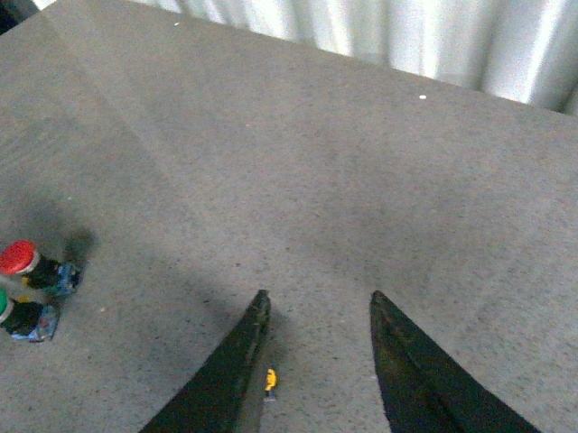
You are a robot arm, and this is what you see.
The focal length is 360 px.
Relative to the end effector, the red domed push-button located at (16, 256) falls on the left.
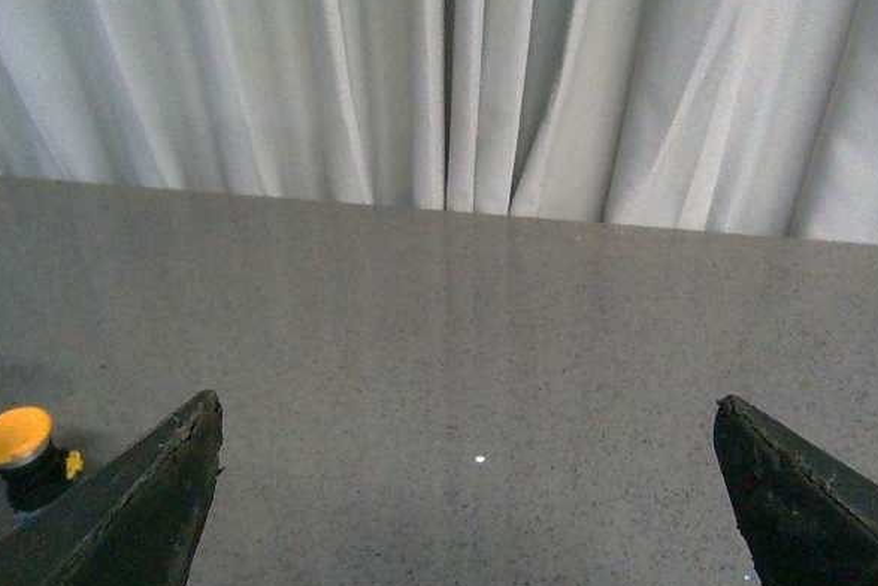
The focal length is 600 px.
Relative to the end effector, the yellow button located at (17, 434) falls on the left.
